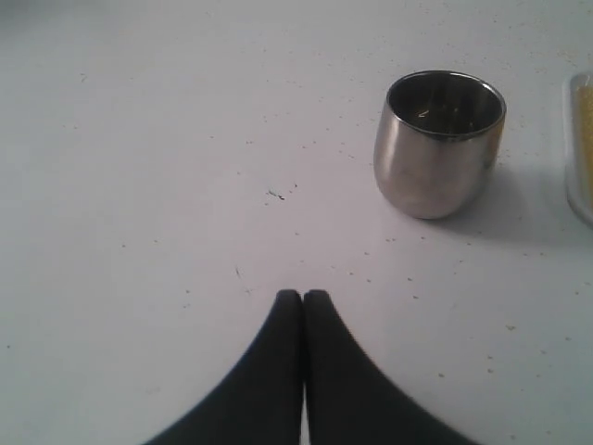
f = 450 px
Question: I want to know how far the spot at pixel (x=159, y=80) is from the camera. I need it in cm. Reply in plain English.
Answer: Looking through the camera, the spot at pixel (x=159, y=80) is about 43.0 cm away.

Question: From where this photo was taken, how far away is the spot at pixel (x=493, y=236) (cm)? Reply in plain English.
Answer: Relative to the camera, the spot at pixel (x=493, y=236) sits at a depth of 28.1 cm.

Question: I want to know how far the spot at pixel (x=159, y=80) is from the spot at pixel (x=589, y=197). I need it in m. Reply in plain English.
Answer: The actual distance between the spot at pixel (x=159, y=80) and the spot at pixel (x=589, y=197) is close to 0.361 m.

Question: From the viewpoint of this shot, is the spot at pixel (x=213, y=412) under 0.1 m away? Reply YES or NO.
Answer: YES

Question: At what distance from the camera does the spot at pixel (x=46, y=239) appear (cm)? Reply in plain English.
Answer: Seen from the camera, the spot at pixel (x=46, y=239) lies at a depth of 28.7 cm.

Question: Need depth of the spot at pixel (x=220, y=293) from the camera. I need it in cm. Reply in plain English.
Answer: Relative to the camera, the spot at pixel (x=220, y=293) sits at a depth of 25.6 cm.

